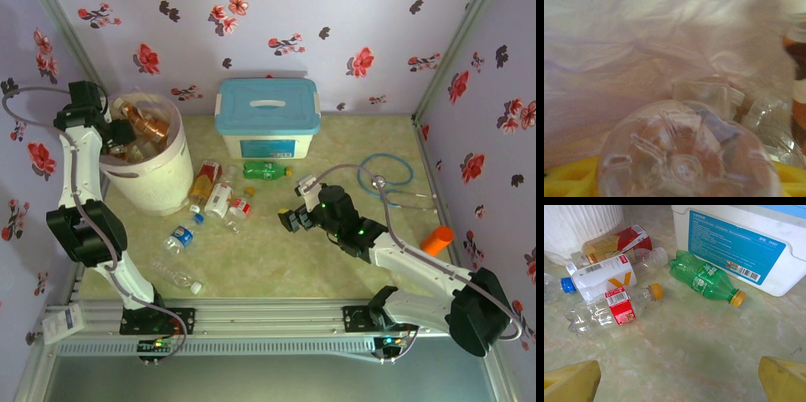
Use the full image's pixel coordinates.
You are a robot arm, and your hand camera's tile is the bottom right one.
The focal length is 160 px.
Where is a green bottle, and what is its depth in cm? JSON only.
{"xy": [705, 281], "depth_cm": 28.6}
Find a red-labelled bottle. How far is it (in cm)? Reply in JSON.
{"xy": [619, 307], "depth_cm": 25.2}
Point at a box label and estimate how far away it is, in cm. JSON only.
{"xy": [737, 250], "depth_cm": 30.2}
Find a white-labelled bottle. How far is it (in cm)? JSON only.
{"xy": [605, 276], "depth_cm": 28.1}
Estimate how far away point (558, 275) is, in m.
0.37
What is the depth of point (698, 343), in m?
0.27
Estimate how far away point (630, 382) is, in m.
0.24
